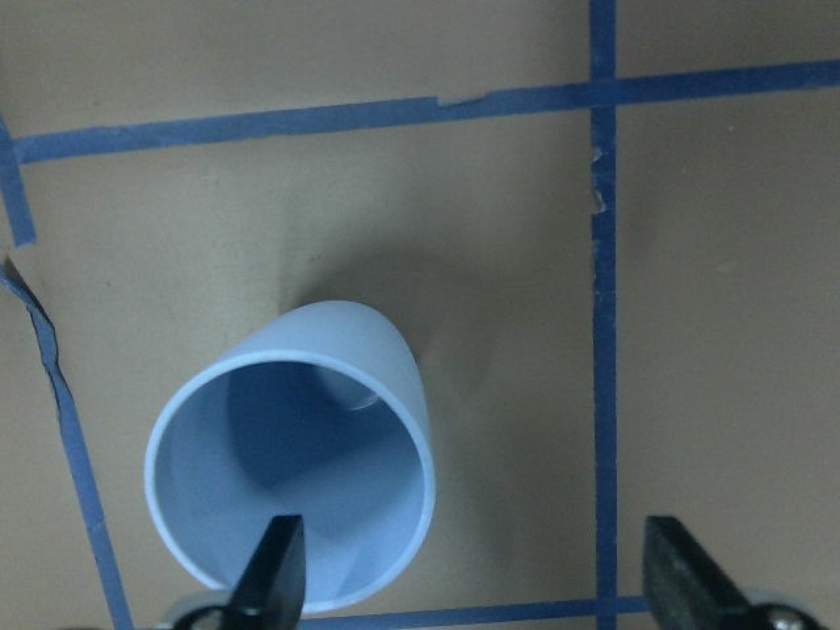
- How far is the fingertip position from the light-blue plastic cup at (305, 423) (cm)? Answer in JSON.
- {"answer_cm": 11.3}
